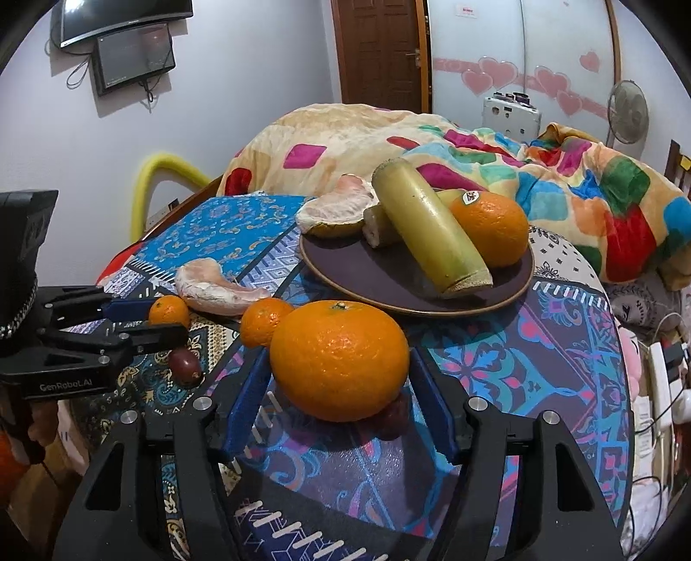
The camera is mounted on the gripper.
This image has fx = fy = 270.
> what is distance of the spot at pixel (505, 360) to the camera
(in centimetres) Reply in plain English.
Around 13.3 cm.
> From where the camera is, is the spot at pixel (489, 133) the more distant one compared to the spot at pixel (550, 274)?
Yes
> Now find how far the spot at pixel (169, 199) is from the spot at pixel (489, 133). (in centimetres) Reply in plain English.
Roughly 145.5 cm.
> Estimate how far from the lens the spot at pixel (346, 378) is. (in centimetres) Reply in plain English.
It's 9.2 cm away.
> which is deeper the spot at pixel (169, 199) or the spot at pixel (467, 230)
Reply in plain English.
The spot at pixel (169, 199) is deeper.
